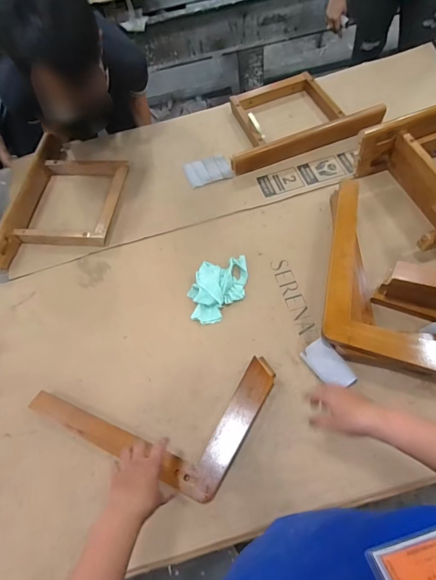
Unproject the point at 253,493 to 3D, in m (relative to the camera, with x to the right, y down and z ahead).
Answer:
(0.068, 0.387, 0.665)

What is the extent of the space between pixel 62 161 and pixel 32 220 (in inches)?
8.41

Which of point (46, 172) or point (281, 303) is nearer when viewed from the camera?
point (281, 303)

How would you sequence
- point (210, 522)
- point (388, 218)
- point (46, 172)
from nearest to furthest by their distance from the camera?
point (210, 522)
point (388, 218)
point (46, 172)

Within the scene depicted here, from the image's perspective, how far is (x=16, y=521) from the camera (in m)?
0.712

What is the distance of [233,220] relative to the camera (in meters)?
0.988

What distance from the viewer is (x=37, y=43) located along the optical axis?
0.596 meters

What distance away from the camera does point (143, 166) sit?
1.125 m

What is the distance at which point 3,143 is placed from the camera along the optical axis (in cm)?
117.1

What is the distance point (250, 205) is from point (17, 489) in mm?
883

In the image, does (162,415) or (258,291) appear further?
(258,291)

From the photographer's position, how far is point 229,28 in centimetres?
154.7

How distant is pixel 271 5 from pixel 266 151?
3.218 feet

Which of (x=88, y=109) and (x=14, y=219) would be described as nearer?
(x=88, y=109)

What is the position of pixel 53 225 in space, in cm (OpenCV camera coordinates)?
(-49.8, -19.5, 105.5)

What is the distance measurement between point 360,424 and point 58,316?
76.1cm

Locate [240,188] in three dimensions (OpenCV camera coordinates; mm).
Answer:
(65, -300, 1034)

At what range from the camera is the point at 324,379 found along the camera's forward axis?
2.514 ft

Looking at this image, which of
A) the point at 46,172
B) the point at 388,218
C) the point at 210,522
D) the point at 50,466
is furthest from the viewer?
the point at 46,172

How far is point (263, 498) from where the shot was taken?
66.0cm

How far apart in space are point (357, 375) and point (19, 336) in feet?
2.728

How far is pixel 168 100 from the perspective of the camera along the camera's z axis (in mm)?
1932

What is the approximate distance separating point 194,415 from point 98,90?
2.449 ft
